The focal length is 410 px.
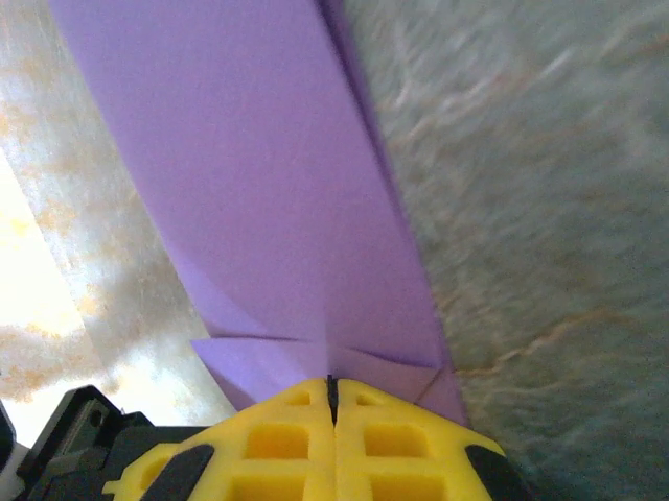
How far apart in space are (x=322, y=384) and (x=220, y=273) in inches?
1.97

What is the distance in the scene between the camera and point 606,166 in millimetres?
40

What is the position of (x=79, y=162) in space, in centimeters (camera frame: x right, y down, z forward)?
(-13.6, -4.5, 21.3)

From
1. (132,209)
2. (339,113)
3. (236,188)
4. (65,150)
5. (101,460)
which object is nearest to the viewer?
(339,113)

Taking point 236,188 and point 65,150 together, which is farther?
point 65,150

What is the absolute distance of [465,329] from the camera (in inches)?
2.39

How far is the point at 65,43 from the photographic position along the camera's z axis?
154mm

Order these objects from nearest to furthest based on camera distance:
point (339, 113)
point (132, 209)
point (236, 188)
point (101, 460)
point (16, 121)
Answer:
point (339, 113)
point (236, 188)
point (101, 460)
point (132, 209)
point (16, 121)

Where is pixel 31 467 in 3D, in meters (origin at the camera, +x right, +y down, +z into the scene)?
(-0.100, 0.072, 0.132)

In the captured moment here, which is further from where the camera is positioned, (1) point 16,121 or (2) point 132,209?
(1) point 16,121

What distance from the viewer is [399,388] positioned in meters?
0.08

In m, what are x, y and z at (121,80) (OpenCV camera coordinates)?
(-0.063, -0.049, 0.118)

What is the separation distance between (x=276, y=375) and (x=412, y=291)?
0.212 feet

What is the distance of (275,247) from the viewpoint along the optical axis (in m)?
0.09

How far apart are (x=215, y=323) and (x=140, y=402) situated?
34.0 centimetres

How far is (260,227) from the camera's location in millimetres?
92

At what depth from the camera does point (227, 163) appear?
92mm

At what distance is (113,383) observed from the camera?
573mm

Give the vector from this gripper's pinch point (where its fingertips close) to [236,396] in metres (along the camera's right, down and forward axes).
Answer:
(-0.036, 0.017, 0.050)

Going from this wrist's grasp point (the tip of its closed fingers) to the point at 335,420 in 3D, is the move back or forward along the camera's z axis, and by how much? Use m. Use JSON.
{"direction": "back", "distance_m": 0.020}

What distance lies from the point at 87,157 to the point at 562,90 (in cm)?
21.3

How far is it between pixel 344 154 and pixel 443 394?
0.04 m

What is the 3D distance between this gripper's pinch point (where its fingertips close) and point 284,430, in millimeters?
24

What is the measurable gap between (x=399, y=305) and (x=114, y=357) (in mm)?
460

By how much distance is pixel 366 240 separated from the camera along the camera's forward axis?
69 millimetres

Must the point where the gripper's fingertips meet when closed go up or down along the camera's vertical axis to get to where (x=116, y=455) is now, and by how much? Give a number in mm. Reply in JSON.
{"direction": "down", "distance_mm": 32}

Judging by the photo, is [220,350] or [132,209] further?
[132,209]
